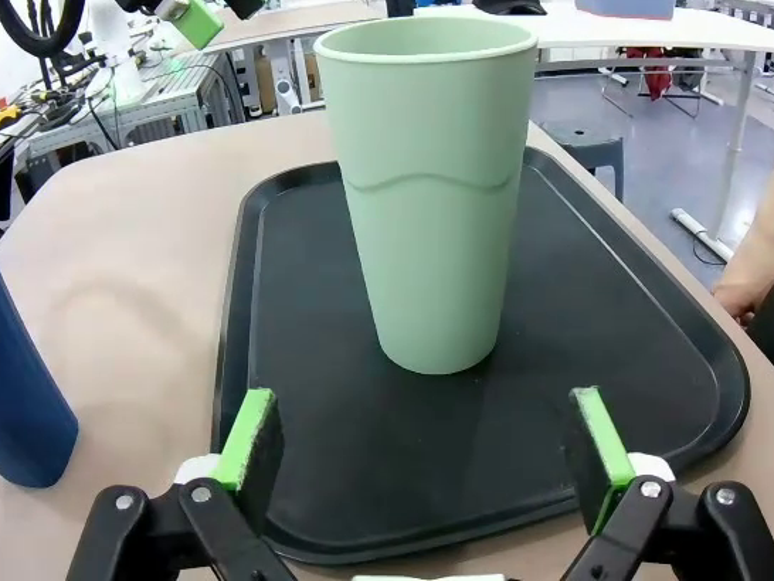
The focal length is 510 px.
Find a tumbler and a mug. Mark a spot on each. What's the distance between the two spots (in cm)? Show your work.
Tumbler: pixel (434, 190), depth ≈ 18.8 cm
Mug: pixel (14, 381), depth ≈ 17.2 cm
Gap in the image plane ≈ 20.9 cm
Depth gap = 18.8 - 17.2 = 1.6 cm
Straight-line distance = √(gap in the image plane² + depth gap²) = √(20.9² + 1.6²) = 21.0 cm
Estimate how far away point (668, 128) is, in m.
2.826
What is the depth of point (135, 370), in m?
0.264
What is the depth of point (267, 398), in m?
0.121
